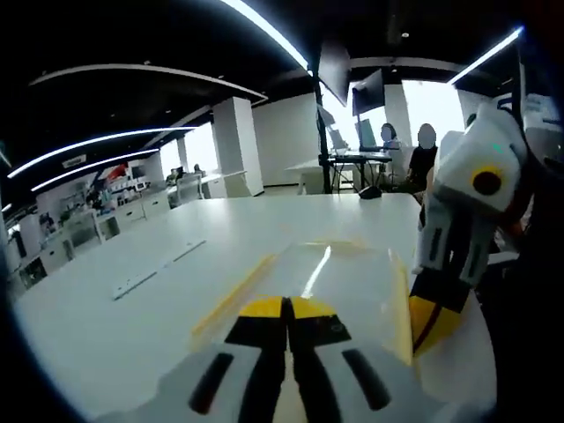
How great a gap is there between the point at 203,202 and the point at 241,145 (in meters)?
3.844

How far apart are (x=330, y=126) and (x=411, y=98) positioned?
15.059ft

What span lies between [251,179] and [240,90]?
8.168 feet

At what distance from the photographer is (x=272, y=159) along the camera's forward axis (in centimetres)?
589.6

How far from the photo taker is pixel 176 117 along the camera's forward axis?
4479 millimetres

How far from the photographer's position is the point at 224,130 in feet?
14.600

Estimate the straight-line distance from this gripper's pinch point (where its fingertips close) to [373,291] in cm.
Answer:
14.9

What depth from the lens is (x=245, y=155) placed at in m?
4.618

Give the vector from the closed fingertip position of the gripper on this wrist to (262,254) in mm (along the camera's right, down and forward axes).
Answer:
(-45, 39, 248)

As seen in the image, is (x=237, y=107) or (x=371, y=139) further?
(x=237, y=107)

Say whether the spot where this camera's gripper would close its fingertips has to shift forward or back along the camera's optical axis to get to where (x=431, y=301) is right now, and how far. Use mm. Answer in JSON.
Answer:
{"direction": "back", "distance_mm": 32}

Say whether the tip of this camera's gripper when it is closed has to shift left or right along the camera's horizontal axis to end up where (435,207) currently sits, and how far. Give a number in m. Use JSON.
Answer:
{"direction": "right", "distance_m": 0.128}

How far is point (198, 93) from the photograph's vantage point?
11.501ft

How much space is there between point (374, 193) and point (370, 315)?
21.87 inches

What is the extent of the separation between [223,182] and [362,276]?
3377 millimetres

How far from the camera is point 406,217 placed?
42.4 cm

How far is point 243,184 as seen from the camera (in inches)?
178.38

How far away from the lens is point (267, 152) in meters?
5.889

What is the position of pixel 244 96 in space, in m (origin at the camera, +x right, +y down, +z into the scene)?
(-1.160, -3.260, 4.476)

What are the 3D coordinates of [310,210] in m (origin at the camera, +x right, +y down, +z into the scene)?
(0.083, -0.002, 0.600)

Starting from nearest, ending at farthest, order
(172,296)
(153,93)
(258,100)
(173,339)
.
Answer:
(173,339) < (172,296) < (153,93) < (258,100)

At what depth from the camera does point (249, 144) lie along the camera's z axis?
476.2 cm

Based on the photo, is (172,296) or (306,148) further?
(306,148)

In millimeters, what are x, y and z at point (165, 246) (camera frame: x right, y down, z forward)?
(-361, 107, 467)

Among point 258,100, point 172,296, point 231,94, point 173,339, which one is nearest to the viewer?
point 173,339

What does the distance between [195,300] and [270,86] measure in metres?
5.277

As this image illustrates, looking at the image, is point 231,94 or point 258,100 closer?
point 231,94
